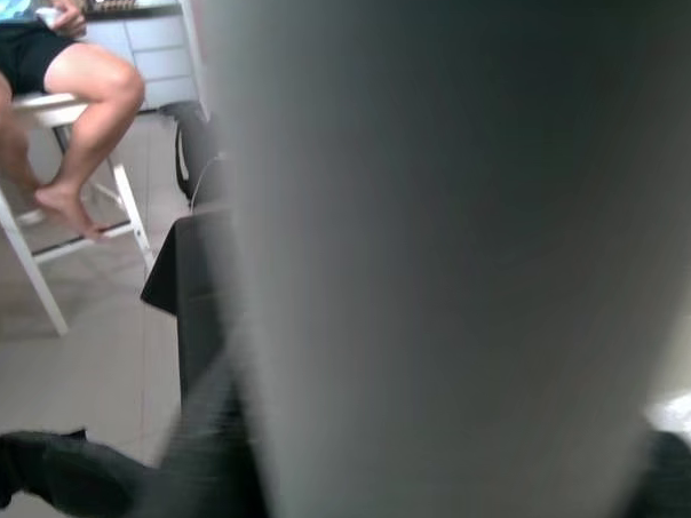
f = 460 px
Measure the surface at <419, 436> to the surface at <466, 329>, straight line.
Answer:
1.6 centimetres.
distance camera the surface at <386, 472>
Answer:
6.2 centimetres.
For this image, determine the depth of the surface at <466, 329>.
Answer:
5.2 centimetres.
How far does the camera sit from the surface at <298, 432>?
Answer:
6.1 centimetres.
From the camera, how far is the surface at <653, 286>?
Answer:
5.1 centimetres.
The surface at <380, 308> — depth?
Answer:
5.2 centimetres.
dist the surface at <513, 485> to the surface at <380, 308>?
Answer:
3.3 centimetres.
